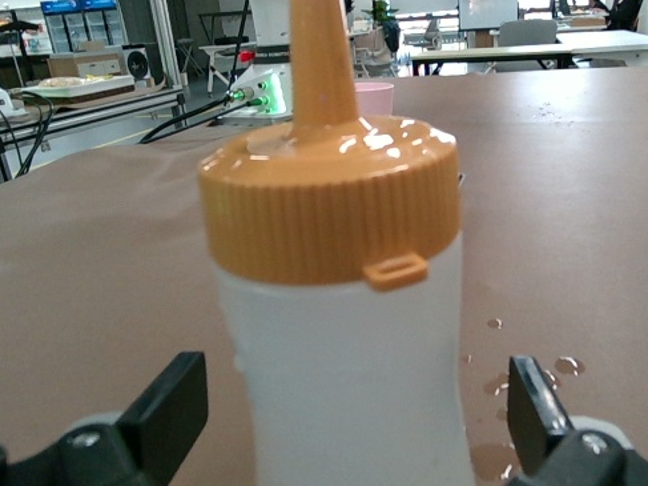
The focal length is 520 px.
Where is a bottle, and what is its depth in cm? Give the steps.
Location: (345, 322)
Opposite edges: (204, 220), (461, 208)
Apparent size = √((461 - 204)² + (220 - 208)²) = 257 px
Physical size ≈ 4.2 cm
Distance = focal length × physical size / apparent size = 520 × 4.2 / 257 = 8.5 cm
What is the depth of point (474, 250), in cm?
41.7
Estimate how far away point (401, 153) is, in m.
0.080
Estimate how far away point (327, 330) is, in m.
0.080
